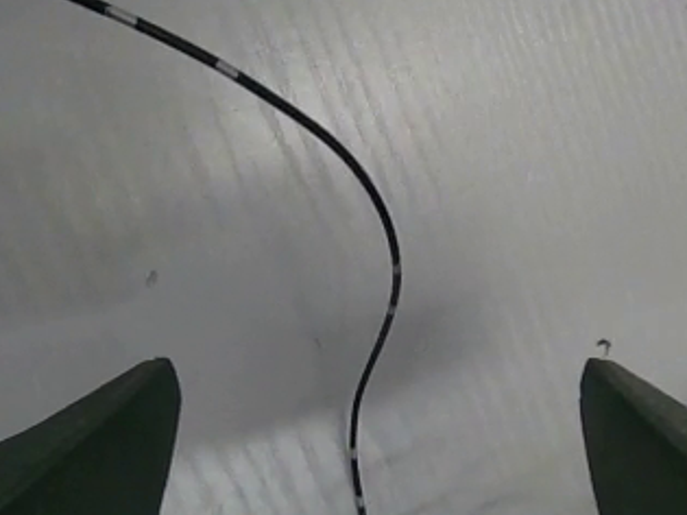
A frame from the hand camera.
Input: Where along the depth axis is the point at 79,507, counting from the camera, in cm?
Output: Approximately 10.3 centimeters.
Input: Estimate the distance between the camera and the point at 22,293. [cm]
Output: Approximately 16.0 centimeters.
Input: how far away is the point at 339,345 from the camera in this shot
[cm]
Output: Approximately 17.3 centimeters.
